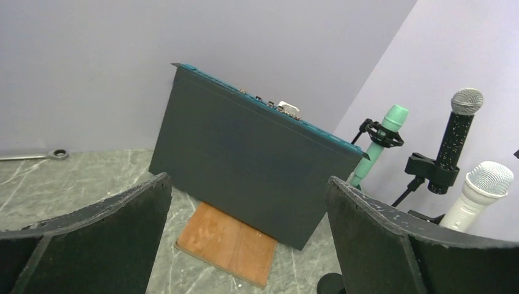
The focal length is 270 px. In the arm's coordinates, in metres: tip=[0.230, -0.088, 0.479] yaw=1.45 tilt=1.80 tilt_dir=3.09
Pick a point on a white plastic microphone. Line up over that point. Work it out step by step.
White plastic microphone: pixel (489, 179)
Going straight down, the gripper lands: below the image
Error right in the image ≈ 0.352 m
Error up in the image ≈ 0.155 m
Image right, in the arm's axes = (cos(yaw), sin(yaw)) = (cos(1.45), sin(1.45)) = (0.121, 0.993)
Image up, in the arm's axes = (-sin(yaw), cos(yaw)) = (-0.993, 0.121)
Move = error right · image right + error up · image up = 0.352 · (0.121, 0.993) + 0.155 · (-0.993, 0.121) = (-0.111, 0.368) m
Goal = tip + move = (0.230, -0.088) + (-0.111, 0.368) = (0.119, 0.280) m
Length of the move = √((-0.111)² + 0.368²) = 0.384 m
Lined up before the move (within 0.02 m)? 0.384 ≥ 0.02, so no
